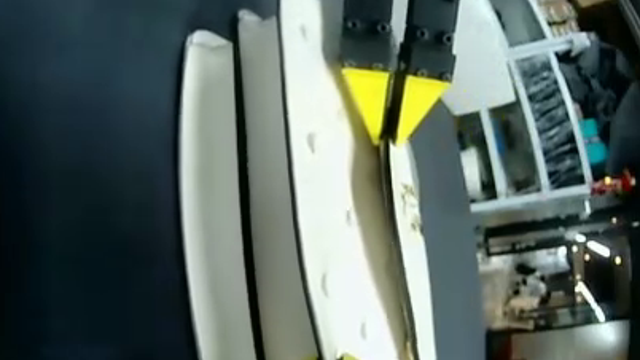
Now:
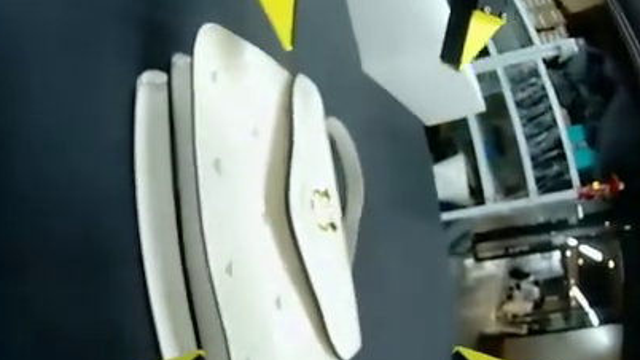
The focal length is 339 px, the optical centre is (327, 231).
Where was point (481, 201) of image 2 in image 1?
[493, 195]
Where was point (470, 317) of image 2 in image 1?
[482, 312]
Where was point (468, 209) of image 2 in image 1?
[479, 203]
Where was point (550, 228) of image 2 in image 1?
[557, 224]
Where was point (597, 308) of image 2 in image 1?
[604, 304]
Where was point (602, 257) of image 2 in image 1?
[609, 253]
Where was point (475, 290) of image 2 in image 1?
[483, 285]
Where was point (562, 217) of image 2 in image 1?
[572, 212]
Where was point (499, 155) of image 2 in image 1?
[508, 149]
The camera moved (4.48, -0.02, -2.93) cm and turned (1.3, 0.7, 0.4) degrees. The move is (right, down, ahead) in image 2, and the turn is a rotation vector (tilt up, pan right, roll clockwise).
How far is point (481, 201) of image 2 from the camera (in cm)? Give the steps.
In image 1: (493, 195)
Lens distortion: too large to triangulate
Depth by eye ≈ 233.2 cm
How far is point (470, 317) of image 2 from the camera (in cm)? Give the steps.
In image 1: (482, 312)
Lens distortion: too large to triangulate
Depth by eye ≈ 434.0 cm
